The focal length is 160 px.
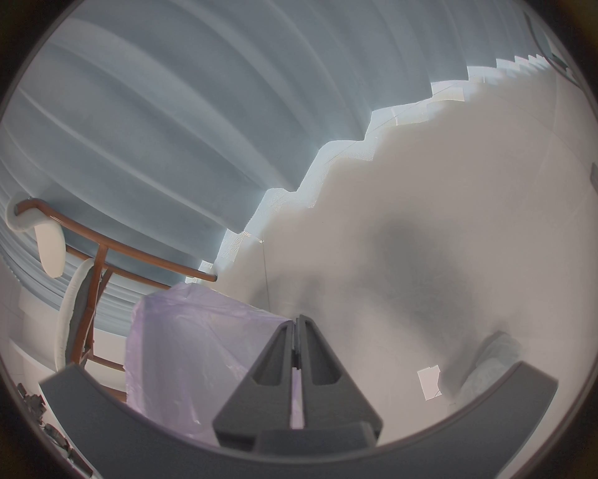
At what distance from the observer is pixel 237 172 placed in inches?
15.22

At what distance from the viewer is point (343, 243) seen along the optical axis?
0.281 m

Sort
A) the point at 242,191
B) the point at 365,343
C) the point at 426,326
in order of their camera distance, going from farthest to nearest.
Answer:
the point at 242,191 → the point at 365,343 → the point at 426,326

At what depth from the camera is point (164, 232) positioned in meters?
0.392

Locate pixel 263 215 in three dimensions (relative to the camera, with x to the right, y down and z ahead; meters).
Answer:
(-0.107, -0.074, 0.482)

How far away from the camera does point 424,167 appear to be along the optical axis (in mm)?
224

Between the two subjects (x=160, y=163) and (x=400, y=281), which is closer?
(x=400, y=281)

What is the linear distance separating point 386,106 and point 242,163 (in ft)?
1.353

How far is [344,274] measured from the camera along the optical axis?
10.13 inches

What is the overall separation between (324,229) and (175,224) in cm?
43.4

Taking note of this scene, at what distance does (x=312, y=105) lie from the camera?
0.297 m

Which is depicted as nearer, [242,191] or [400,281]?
[400,281]

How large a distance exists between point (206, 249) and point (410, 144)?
2.047 ft

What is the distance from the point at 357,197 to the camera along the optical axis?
297 mm

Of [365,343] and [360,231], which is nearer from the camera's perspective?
[365,343]

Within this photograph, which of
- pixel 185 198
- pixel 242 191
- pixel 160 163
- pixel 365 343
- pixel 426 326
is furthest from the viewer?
pixel 242 191

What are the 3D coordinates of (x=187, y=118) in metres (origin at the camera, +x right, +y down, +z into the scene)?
(-0.239, -0.259, 0.251)

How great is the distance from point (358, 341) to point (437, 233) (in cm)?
19.2

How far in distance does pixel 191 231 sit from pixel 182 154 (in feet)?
0.796

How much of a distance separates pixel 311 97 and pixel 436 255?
0.377 m

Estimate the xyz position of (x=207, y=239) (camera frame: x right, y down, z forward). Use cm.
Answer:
(-29.9, -0.2, 49.1)

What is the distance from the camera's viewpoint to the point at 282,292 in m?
0.324

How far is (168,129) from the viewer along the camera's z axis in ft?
0.811
